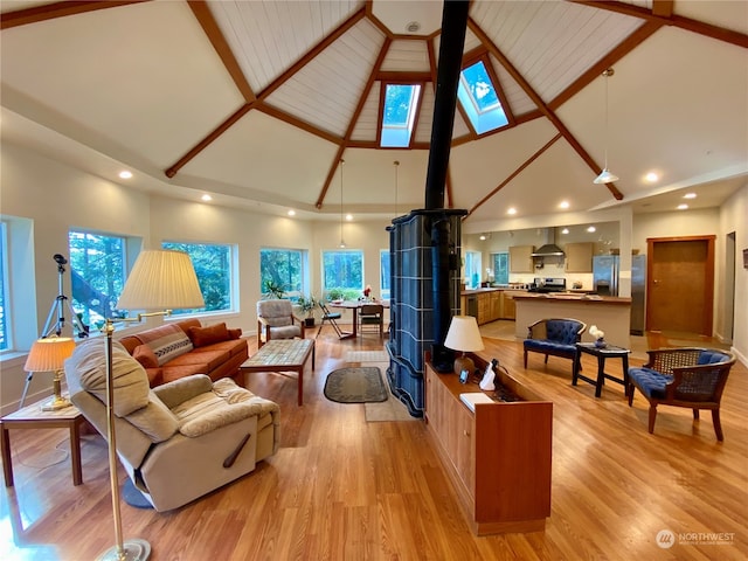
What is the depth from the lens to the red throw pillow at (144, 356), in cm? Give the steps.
Edge pixels: (135, 347), (157, 367)
Actual span parallel to the image plane: about 30.0 cm
Apparent span = sqrt((157 - 135)^2 + (367 - 347)^2) = 30 px
Focal length: about 310 px
Depth = focal length * actual span / apparent span = 310 * 30.0 / 30 = 310.0 cm
